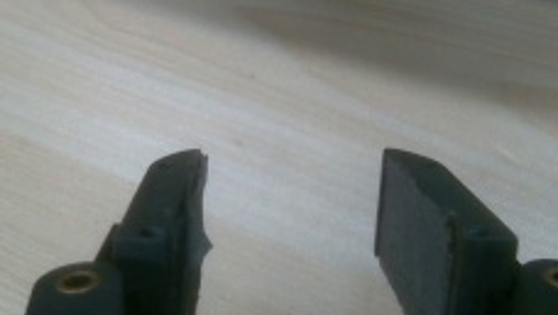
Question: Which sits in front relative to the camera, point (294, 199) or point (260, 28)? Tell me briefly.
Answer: Of point (294, 199) and point (260, 28), the lower depth value goes to point (294, 199).

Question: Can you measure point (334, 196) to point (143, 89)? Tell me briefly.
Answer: The distance from point (334, 196) to point (143, 89) is 7.2 cm.

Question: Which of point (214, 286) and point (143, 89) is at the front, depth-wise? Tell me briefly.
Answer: Point (214, 286) and point (143, 89) differ in depth, and the closer of them is point (214, 286).

